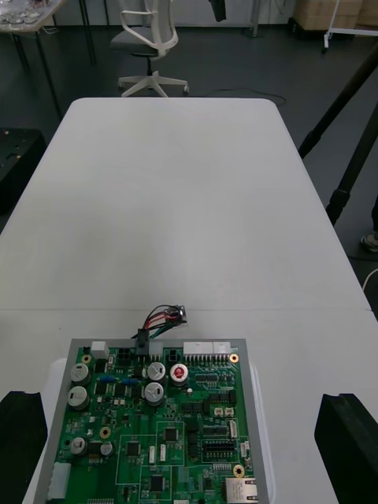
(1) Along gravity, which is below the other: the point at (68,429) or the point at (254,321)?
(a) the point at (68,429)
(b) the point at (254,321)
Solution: b
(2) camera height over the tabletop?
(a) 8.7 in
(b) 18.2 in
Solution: b
